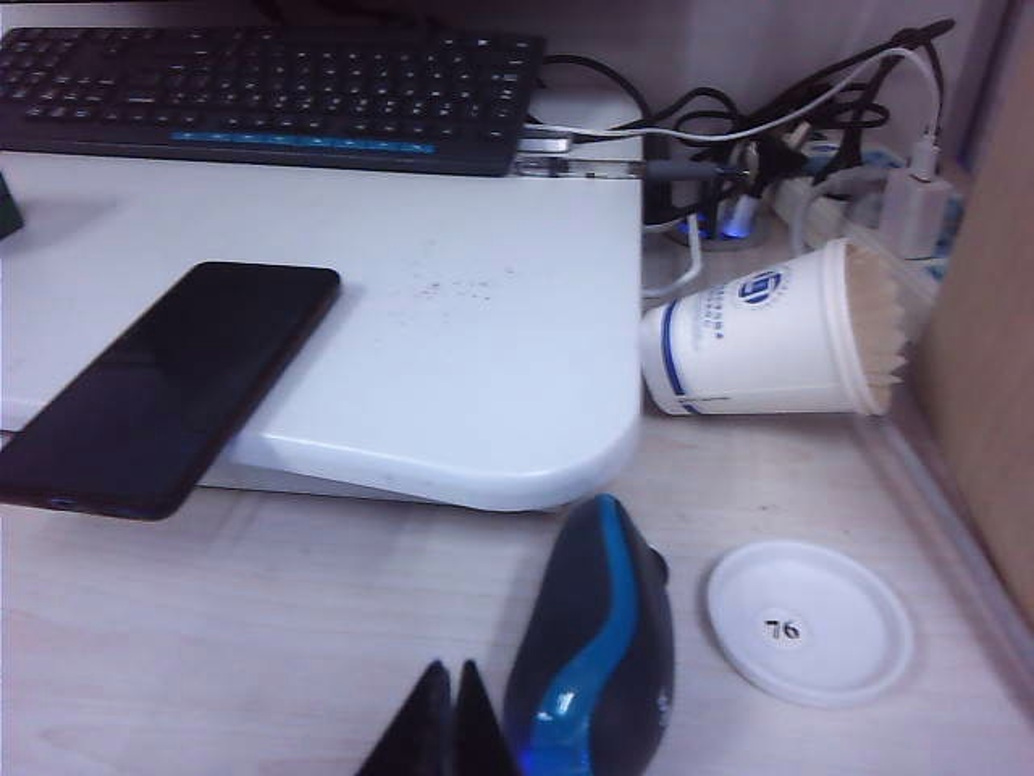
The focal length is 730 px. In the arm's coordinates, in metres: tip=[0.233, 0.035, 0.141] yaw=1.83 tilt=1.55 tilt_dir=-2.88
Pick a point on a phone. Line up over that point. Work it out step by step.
Phone: at (123, 443)
Spot straight below the gripper: below the picture
Gap right in the picture ≈ -0.134 m
Gap up in the picture ≈ 0.138 m
Picture right, in the arm's axes = (cos(yaw), sin(yaw)) = (cos(1.83), sin(1.83)) = (-0.256, 0.967)
Picture up, in the arm's axes = (-sin(yaw), cos(yaw)) = (-0.967, -0.256)
Move = gap right × picture right + gap up × picture up = -0.134 × (-0.256, 0.967) + 0.138 × (-0.967, -0.256) = (-0.099, -0.165) m
Target = tip + move = (0.233, 0.035) + (-0.099, -0.165) = (0.134, -0.130) m
Distance to move = √((-0.099)² + (-0.165)²) = 0.192 m
Lined up before moving (within 0.02 m)? 0.192 ≥ 0.02, so no
